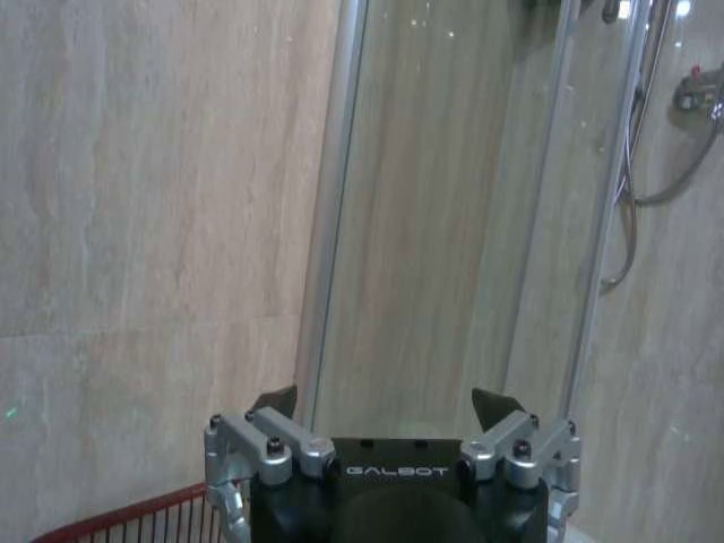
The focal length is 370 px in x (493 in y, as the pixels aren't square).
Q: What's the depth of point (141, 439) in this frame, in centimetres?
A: 51.2 centimetres.
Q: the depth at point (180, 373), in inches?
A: 21.1 inches.
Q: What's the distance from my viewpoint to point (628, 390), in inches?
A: 39.9 inches.
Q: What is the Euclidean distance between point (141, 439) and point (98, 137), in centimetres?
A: 30.4 centimetres.
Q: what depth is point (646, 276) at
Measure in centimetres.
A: 99.8 centimetres.
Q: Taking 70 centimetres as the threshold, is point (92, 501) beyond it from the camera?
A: No.
